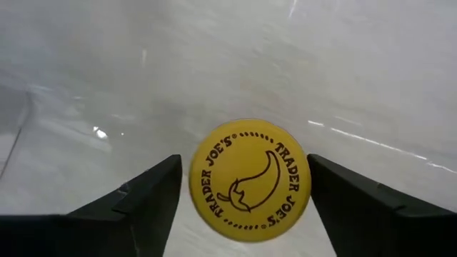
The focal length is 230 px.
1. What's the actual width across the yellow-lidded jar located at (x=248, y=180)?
around 49mm
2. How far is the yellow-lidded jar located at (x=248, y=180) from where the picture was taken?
around 92mm
